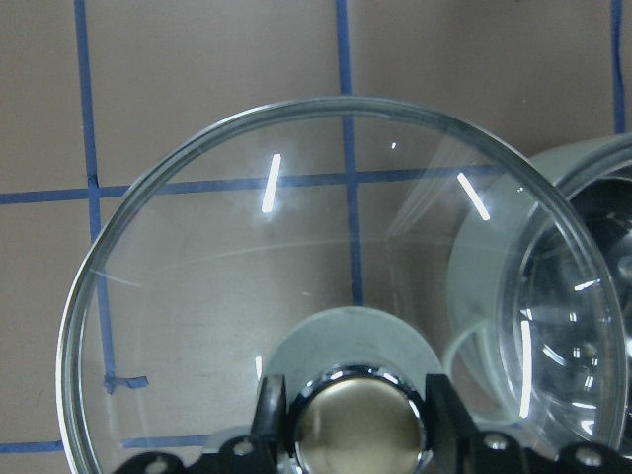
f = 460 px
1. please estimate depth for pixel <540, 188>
Close to 7.7 inches.
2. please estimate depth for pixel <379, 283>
Close to 16.6 inches.
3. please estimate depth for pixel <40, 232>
Close to 16.8 inches.
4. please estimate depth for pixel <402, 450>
Close to 5.6 inches.
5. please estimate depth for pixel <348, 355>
Close to 6.3 inches.
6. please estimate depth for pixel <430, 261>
Close to 16.5 inches.
